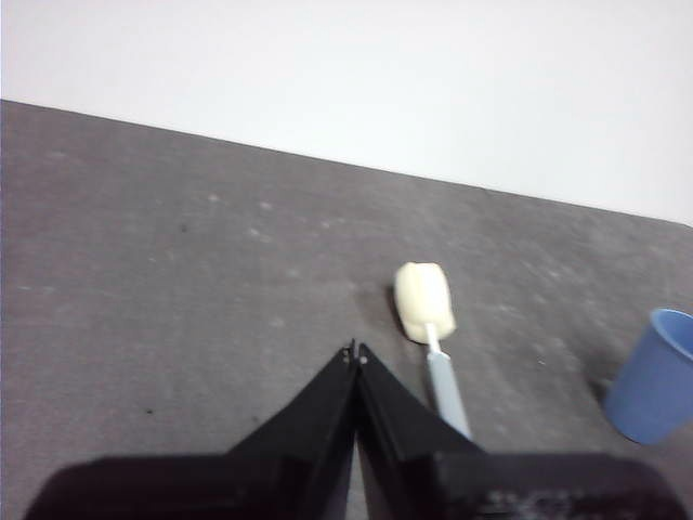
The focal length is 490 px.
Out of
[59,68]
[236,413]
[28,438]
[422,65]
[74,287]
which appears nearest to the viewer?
[28,438]

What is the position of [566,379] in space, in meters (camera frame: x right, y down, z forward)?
(0.216, 0.121, 0.502)

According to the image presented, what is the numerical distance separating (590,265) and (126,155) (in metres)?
0.672

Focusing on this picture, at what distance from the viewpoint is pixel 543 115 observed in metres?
0.835

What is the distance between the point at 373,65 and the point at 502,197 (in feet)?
1.103

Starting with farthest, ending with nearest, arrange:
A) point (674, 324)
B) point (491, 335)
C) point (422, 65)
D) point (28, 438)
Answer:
point (422, 65) → point (491, 335) → point (674, 324) → point (28, 438)

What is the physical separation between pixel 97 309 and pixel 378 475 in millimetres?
374

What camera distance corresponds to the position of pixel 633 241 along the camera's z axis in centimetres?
88.7

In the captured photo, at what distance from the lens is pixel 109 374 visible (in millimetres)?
353

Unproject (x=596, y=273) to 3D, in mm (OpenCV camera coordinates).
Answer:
(356, 19, 729)

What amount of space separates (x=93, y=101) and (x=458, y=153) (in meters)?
0.564

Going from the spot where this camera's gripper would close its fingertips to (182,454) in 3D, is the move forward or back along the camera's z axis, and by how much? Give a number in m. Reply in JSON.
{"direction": "forward", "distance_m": 0.186}

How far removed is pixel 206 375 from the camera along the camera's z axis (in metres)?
0.376

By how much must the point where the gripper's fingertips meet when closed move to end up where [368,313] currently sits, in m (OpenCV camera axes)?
(0.014, 0.027, 0.365)

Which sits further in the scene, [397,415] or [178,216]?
[178,216]

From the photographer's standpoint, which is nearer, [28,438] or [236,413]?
[28,438]

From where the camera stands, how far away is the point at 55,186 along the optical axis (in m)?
0.527

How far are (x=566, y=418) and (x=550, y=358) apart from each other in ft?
0.275

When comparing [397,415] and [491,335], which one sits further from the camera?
[491,335]

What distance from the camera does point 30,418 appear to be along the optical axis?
30.9cm

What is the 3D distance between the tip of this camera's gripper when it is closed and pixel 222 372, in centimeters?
27.7

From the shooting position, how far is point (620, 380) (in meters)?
0.465

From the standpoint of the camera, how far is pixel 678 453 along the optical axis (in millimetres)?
457

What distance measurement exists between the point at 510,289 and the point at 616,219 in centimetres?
47.4

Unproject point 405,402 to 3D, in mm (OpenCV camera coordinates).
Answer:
(10, 28, 96)

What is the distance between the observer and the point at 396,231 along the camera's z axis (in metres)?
0.667

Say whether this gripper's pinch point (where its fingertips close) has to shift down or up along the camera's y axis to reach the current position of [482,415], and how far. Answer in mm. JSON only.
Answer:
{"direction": "down", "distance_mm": 106}
